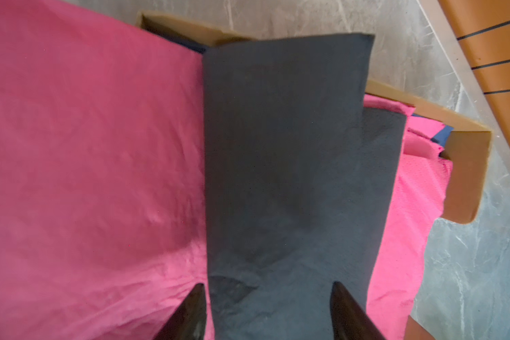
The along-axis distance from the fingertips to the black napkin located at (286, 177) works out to 28mm.
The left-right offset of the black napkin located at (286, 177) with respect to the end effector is 7mm to the right.
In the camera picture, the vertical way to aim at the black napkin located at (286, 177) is up.
